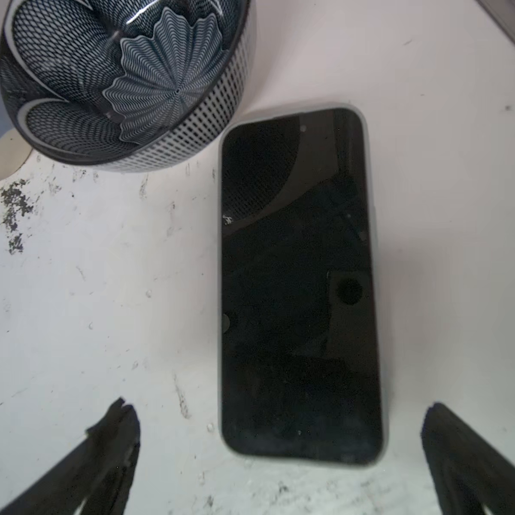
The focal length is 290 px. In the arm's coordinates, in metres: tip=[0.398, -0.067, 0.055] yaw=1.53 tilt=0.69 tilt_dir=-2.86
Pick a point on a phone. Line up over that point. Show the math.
Phone: pixel (297, 290)
Spot straight below the gripper: (299, 391)
Offset right in the picture ≈ 0.000 m
Offset up in the picture ≈ 0.041 m
Picture right, in the arm's axes = (cos(yaw), sin(yaw)) = (cos(1.53), sin(1.53)) = (0.041, 0.999)
Picture up, in the arm's axes = (-sin(yaw), cos(yaw)) = (-0.999, 0.041)
Move = offset right × picture right + offset up × picture up = 0.000 × (0.041, 0.999) + 0.041 × (-0.999, 0.041) = (-0.041, 0.002) m
Target = tip + move = (0.398, -0.067) + (-0.041, 0.002) = (0.357, -0.065) m
Length of the move = √((-0.041)² + 0.002²) = 0.041 m
Lined up before the move (within 0.02 m)? 0.041 ≥ 0.02, so no
